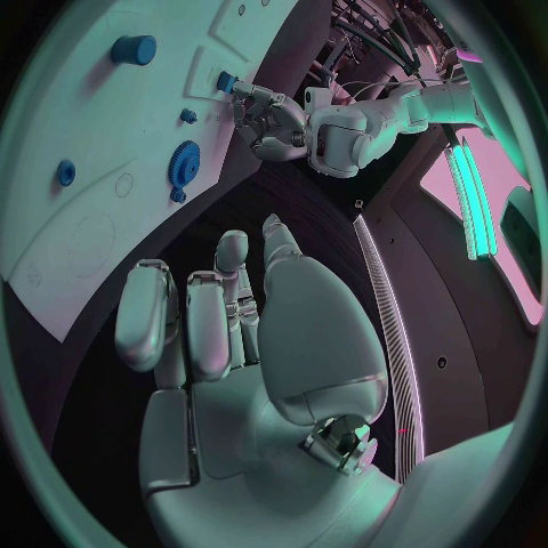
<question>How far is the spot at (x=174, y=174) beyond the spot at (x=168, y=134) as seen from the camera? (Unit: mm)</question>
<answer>38</answer>
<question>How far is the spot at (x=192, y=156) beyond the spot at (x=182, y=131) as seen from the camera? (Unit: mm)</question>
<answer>32</answer>
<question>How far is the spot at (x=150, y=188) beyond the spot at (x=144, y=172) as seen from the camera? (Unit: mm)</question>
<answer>21</answer>
